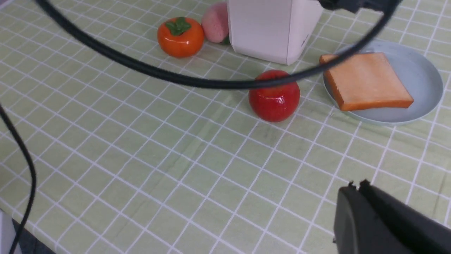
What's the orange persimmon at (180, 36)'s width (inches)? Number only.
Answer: 4
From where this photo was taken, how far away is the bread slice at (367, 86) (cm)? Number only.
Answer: 50
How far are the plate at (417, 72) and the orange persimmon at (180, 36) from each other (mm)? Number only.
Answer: 425
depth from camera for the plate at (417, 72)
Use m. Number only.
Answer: 0.55
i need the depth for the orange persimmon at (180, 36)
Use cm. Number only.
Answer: 60
